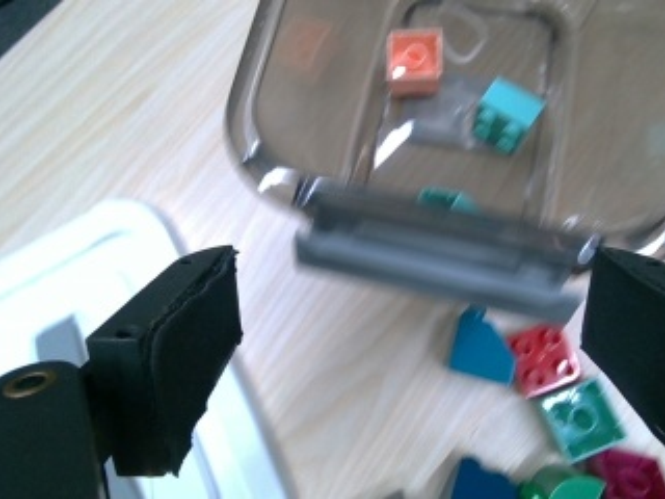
How much is the width of the teal block @ <574, 408>? Use centimetres. Round it.
3
Looking at the orange block @ <412, 44>, how wide is it? Use centimetres. Round it.
3
what depth is the teal block @ <574, 408> at
Use centimetres. Round it.
23
Measure how far the orange block @ <412, 44> and the teal block @ <574, 408> are from each other. Use centimetres. Round it.
23
How far is the orange block @ <412, 44> from where the picture was taken? Use centimetres. Round it.
28
